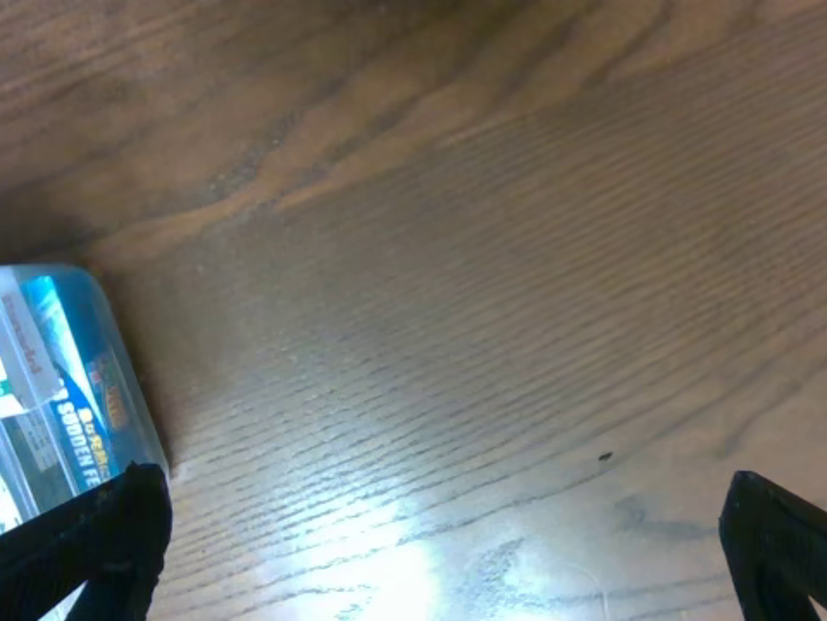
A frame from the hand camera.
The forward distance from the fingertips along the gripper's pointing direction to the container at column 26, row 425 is 8.7 cm.
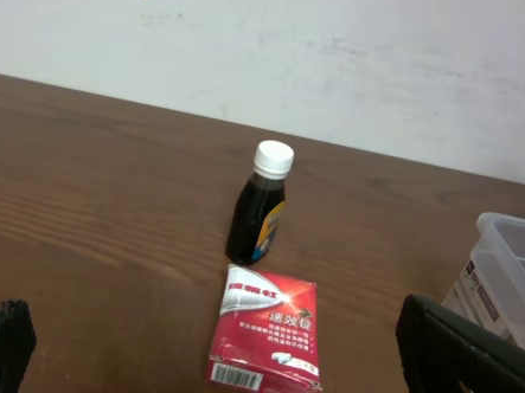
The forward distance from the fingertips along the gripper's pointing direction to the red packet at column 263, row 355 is 9.4 cm.
